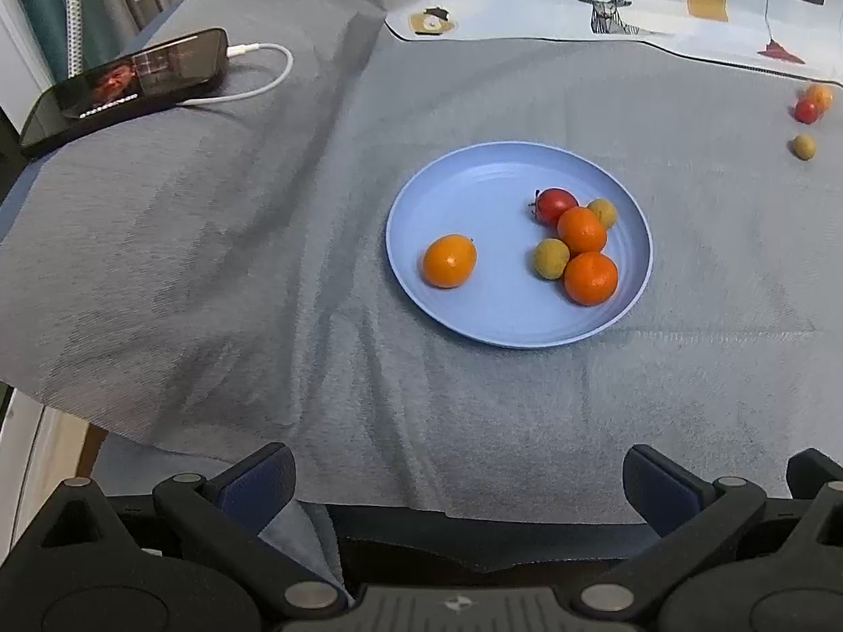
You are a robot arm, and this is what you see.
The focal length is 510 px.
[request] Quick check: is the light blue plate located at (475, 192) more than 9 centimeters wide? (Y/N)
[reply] Y
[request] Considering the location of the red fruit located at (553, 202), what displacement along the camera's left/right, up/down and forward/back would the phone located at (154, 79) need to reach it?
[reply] right: 26.3 centimeters; down: 6.5 centimeters; forward: 11.4 centimeters
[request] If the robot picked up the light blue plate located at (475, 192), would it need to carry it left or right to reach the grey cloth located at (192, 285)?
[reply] left
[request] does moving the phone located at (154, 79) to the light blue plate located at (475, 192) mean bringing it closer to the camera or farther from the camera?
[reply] farther
